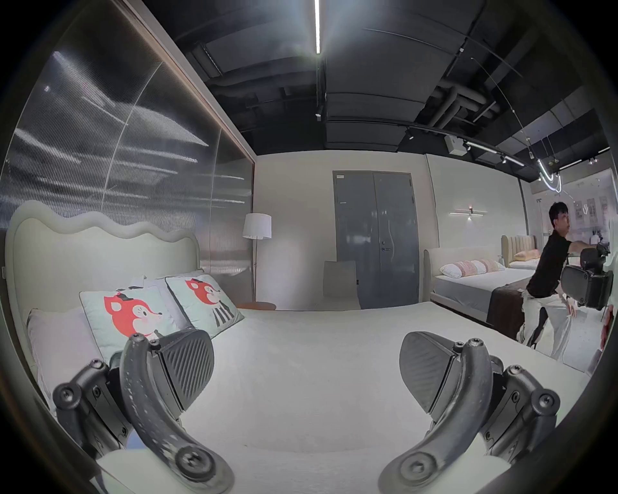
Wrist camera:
1. How far is the point at x=318, y=277 from where the picture was taken? Tell me briefly.
From the viewpoint of this photo, the point at x=318, y=277 is 2.88m away.
2. How far is the point at x=363, y=201 from where the picture was taken? Tell me briefly.
From the viewpoint of this photo, the point at x=363, y=201 is 2.88m away.
3. How far is the point at x=275, y=115 from where the picture was taken? Tell me briefly.
From the viewpoint of this photo, the point at x=275, y=115 is 3.05m away.
4. How far is the point at x=314, y=314 from where the picture was taken? Tell me briefly.
From the viewpoint of this photo, the point at x=314, y=314 is 1.24m away.
5. How far is the point at x=411, y=246 from where the picture was taken? Tell me briefly.
From the viewpoint of this photo, the point at x=411, y=246 is 2.80m away.
6. How far is the point at x=388, y=169 from where the picture was taken? Tell me briefly.
From the viewpoint of this photo, the point at x=388, y=169 is 2.86m away.
7. Depth estimate for the point at x=300, y=113, please. Tell me briefly.
In camera coordinates, the point at x=300, y=113 has a depth of 3.03m.
8. distance from the point at x=300, y=113 to the point at x=275, y=115? Tell me briefly.
As the crow flies, the point at x=300, y=113 to the point at x=275, y=115 is 0.50m.
